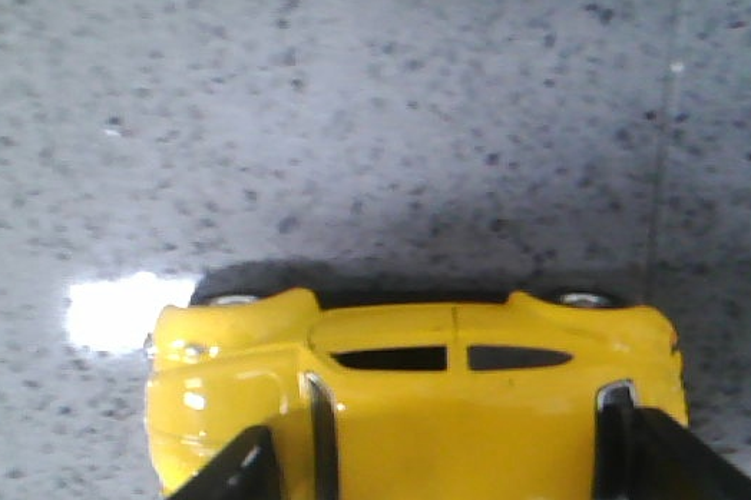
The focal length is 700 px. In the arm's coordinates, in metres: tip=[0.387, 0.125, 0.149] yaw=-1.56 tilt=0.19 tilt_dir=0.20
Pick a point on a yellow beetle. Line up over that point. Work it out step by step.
Yellow beetle: at (430, 423)
Where the gripper would land: (465, 472)
Gap right in the image ≈ -0.005 m
Gap up in the image ≈ 0.010 m
Image right, in the arm's axes = (cos(yaw), sin(yaw)) = (cos(-1.56), sin(-1.56)) = (0.011, -1.000)
Image up, in the arm's axes = (-sin(yaw), cos(yaw)) = (1.000, 0.011)
Move = gap right × image right + gap up × image up = -0.005 × (0.011, -1.000) + 0.010 × (1.000, 0.011) = (0.010, 0.005) m
Goal = tip + move = (0.387, 0.125) + (0.010, 0.005) = (0.397, 0.130) m
Distance to move = √(0.010² + 0.005²) = 0.011 m
Lined up before the move (within 0.02 m)? 0.011 < 0.02, so yes
